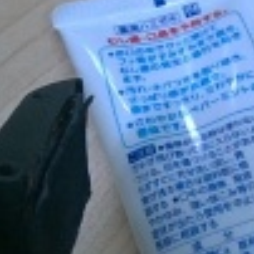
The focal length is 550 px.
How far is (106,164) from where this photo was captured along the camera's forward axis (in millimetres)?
155

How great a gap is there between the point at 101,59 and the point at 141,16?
0.058ft

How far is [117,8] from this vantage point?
0.513 ft

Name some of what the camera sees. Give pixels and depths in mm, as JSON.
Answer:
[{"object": "white tube", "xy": [212, 202], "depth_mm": 126}]

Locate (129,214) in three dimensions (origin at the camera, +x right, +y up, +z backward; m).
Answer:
(0.001, -0.022, -0.139)

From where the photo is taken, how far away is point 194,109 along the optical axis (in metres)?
0.138

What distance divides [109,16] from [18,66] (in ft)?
0.101

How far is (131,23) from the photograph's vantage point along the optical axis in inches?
6.06

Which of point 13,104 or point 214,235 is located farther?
point 13,104

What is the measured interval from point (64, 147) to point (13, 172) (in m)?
0.012

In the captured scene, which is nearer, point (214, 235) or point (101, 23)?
point (214, 235)

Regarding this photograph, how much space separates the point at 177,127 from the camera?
5.38 inches

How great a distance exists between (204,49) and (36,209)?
0.283 ft

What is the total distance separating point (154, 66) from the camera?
147 mm

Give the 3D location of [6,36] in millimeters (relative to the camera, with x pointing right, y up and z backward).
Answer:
(-36, 27, -165)

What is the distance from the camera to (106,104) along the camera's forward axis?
146 mm

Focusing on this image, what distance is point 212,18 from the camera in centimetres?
15.1
